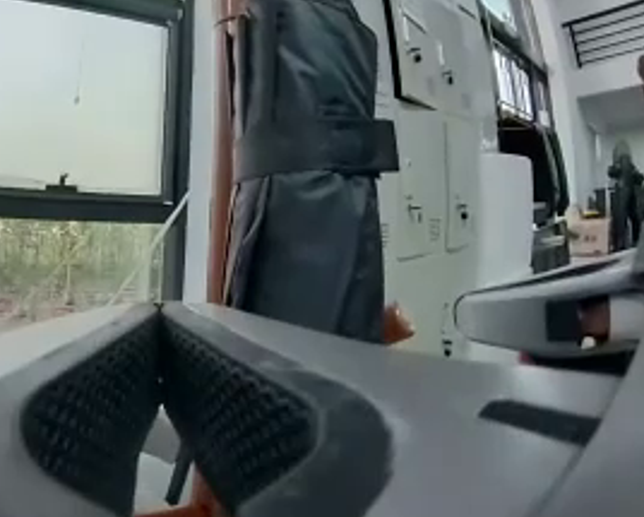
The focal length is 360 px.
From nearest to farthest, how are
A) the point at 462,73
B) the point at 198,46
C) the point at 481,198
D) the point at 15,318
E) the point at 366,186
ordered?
1. the point at 366,186
2. the point at 15,318
3. the point at 198,46
4. the point at 462,73
5. the point at 481,198

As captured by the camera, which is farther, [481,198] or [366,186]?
[481,198]

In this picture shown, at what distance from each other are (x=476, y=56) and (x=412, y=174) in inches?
35.62

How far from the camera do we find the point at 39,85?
84.7 centimetres

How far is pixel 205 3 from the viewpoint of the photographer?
1114 millimetres

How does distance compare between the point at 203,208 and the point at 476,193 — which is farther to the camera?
the point at 476,193

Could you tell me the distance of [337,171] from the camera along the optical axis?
5.29 inches

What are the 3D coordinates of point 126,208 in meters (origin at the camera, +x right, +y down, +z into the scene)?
(-0.674, -0.150, 1.161)

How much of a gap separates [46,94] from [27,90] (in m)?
0.071

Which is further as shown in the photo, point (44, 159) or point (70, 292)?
point (70, 292)

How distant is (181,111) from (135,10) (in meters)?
0.447

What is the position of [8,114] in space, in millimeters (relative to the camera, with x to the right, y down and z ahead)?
(-982, -415, 800)

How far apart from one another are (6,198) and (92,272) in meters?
0.418

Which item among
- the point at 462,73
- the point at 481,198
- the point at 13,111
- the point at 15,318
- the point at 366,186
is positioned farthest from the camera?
the point at 481,198

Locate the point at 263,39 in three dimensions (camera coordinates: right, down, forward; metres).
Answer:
(-0.019, -0.089, 0.134)

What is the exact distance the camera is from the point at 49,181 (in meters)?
0.955

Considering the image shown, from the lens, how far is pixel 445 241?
4.245 feet

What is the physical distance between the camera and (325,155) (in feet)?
0.436

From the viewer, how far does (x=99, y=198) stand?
1.079 m

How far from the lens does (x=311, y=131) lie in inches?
5.21

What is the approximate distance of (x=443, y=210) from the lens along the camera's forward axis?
4.140ft

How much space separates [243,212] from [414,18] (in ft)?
4.008

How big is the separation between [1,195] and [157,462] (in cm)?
90.5
